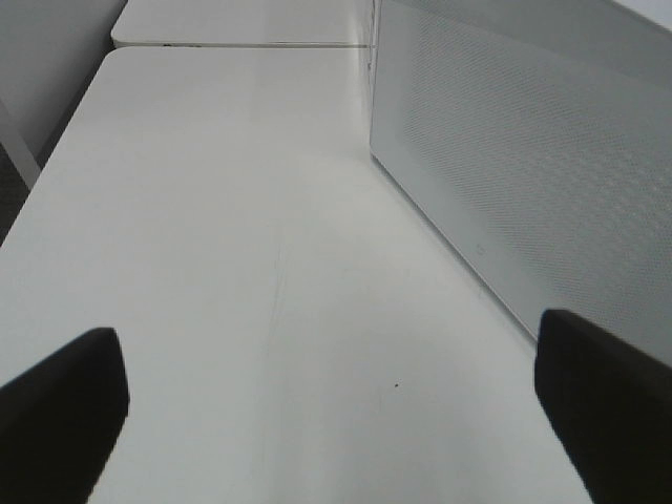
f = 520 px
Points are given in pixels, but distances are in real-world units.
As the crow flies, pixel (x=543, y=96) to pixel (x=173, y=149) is fifteen inches.
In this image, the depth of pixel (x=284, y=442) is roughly fourteen inches.
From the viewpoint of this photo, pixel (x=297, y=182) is twenty inches away.
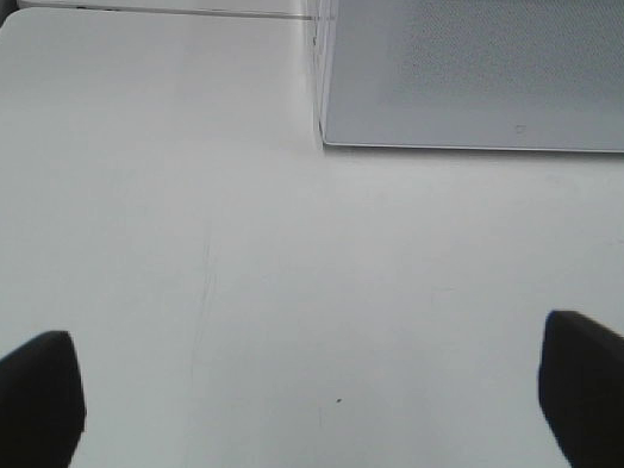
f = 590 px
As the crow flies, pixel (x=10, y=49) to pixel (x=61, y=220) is ten inches.
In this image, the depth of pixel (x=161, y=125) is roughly twenty-two inches.
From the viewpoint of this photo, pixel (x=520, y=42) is eighteen inches away.
